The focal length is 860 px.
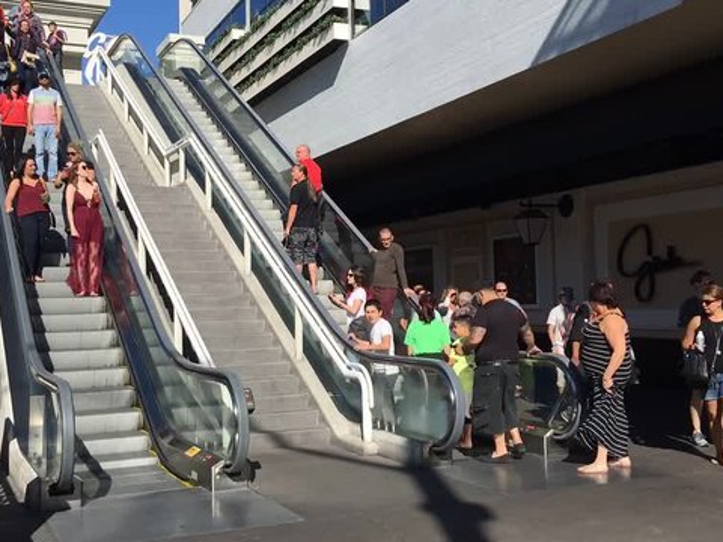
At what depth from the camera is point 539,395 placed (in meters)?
8.90

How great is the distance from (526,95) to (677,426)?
17.6 feet

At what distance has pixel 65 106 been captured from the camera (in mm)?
12920

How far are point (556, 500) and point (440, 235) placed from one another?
13.9 m

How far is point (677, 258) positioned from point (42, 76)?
10.3 m

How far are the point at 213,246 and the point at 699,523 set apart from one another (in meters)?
8.18

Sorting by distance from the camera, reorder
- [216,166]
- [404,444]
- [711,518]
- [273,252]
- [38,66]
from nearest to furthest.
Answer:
[711,518], [404,444], [273,252], [216,166], [38,66]

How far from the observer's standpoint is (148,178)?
48.3ft

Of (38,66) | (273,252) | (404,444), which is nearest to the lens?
(404,444)

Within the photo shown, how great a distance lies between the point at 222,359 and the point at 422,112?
6.12 meters

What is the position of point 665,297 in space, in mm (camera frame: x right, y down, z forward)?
(4902, 426, 14130)

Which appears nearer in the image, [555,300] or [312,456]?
[312,456]

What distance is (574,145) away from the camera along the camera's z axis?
12.5 metres

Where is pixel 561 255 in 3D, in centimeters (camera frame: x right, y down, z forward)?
(372, -29, 1623)

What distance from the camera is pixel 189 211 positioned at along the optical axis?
13282 mm

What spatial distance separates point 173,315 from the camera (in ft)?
31.9

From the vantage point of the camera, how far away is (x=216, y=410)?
704cm

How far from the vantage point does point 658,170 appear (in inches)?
493

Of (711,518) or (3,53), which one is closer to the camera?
(711,518)

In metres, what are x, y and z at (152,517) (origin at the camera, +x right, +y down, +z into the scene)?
(-1.50, 1.77, 6.17)

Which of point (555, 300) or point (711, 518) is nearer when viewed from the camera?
point (711, 518)

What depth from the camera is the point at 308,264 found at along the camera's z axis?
1122 centimetres

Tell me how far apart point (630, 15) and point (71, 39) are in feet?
45.8
